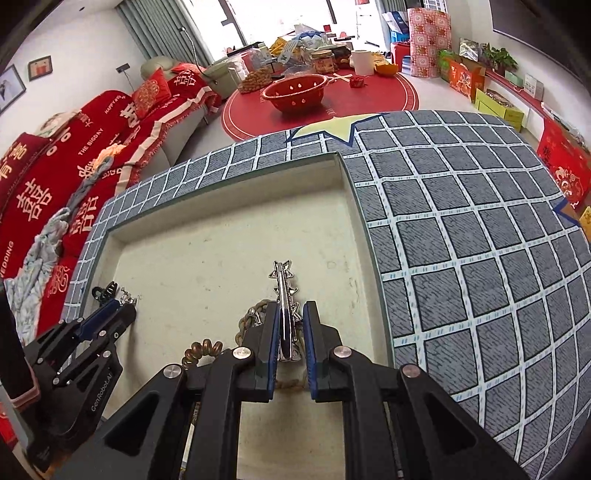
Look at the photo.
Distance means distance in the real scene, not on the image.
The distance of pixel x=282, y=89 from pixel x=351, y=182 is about 23.7 inches.
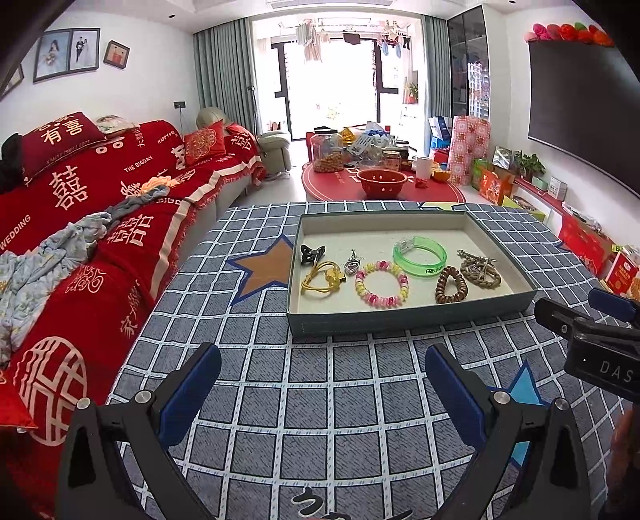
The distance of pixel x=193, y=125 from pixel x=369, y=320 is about 129.2 inches.
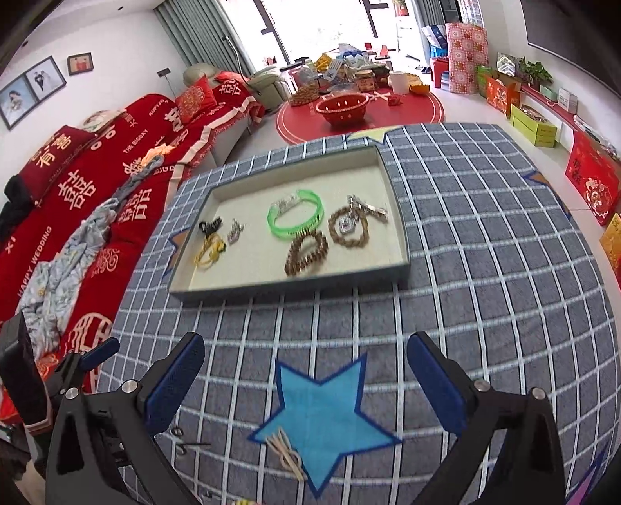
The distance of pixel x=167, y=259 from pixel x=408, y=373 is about 15.9 inches.
